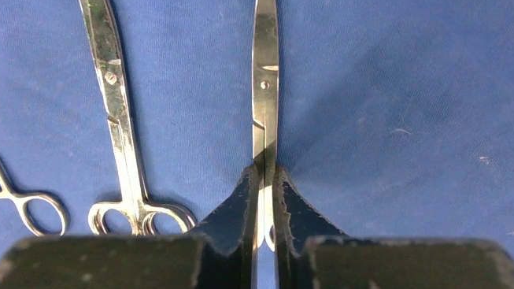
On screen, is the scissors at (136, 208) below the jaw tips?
Yes.

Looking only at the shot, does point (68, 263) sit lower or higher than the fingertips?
Lower.

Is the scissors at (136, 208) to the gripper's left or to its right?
Left.

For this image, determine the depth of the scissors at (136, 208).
6.4 in.

